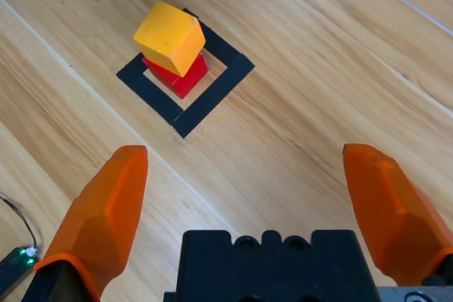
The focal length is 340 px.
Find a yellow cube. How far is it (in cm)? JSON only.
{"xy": [169, 38], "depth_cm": 26.9}
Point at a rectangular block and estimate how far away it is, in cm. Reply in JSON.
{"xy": [181, 86], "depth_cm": 32.5}
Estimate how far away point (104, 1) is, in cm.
37.6
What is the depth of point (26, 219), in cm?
32.9
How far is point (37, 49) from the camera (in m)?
0.37
